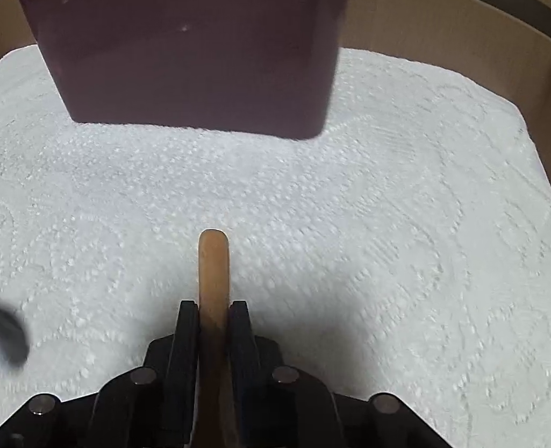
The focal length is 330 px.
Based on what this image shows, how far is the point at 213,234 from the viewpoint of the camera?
142 mm

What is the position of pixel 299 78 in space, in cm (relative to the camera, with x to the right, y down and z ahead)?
(1.5, -7.3, 15.8)

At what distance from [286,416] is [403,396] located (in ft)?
0.231

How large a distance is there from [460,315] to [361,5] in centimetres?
24.8

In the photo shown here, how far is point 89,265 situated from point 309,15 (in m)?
0.153

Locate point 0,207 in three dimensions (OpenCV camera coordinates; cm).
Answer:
(-16.3, -1.0, 14.8)

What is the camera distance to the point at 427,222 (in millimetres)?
161

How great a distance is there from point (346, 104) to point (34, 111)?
0.797 ft

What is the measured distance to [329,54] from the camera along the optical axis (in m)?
0.148

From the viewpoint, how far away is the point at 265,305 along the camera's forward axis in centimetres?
13.2

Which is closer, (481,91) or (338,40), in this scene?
(338,40)

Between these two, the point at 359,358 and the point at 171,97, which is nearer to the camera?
the point at 359,358

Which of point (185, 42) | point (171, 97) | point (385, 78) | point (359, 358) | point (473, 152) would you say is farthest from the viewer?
point (385, 78)

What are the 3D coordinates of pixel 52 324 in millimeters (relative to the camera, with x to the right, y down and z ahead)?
(-95, 45, 115)

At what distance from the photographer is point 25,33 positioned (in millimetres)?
277

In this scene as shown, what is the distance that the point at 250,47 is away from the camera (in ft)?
0.475

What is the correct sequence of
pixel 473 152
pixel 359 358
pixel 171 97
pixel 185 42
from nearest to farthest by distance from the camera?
pixel 359 358 → pixel 185 42 → pixel 171 97 → pixel 473 152

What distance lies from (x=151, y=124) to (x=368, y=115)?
0.143 meters

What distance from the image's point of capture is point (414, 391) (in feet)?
0.372

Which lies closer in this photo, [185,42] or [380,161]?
[185,42]

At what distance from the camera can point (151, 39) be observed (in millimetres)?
142

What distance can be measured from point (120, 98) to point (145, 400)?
175 millimetres

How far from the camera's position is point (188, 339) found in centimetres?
9.4
